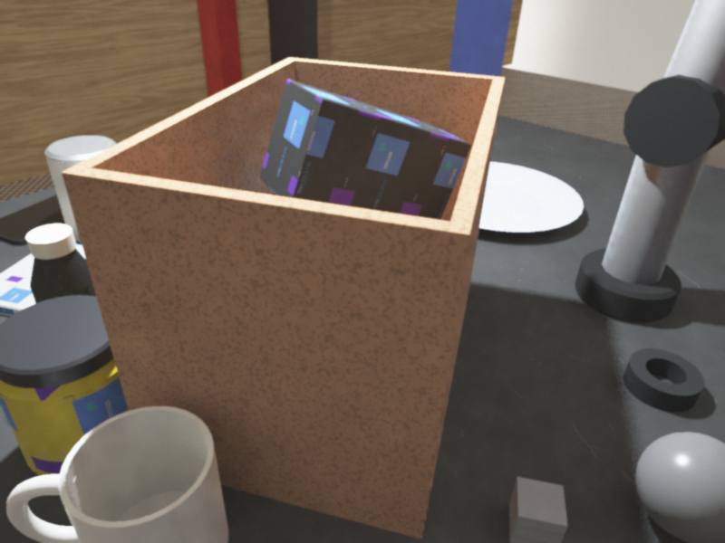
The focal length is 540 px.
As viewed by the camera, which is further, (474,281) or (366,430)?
(474,281)

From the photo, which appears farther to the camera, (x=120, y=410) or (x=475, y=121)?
(x=475, y=121)

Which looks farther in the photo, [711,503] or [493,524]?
[493,524]

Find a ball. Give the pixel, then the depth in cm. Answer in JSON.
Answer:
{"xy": [685, 486], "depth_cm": 32.0}

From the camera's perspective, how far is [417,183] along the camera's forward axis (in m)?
0.41

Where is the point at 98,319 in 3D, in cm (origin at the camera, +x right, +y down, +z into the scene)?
(-17.5, 3.2, 35.9)

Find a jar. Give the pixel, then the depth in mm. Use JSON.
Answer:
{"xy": [57, 377], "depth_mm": 323}

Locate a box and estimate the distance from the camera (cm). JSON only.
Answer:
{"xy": [360, 156], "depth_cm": 37.6}

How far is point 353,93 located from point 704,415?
40.7cm

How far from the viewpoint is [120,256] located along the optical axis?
0.29 meters

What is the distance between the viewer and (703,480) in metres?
0.32

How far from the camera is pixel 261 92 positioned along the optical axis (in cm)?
44.8

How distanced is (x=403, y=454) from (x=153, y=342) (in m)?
0.16

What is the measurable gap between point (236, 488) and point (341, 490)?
0.08 metres

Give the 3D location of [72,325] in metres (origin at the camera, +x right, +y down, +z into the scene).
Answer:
(-0.189, 0.035, 0.353)

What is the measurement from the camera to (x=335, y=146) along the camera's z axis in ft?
1.19

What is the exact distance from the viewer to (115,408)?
356mm

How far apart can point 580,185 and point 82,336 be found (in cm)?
73.2

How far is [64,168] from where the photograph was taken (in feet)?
1.92

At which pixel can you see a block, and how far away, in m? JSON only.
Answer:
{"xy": [536, 512], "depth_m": 0.331}

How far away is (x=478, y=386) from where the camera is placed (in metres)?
0.46
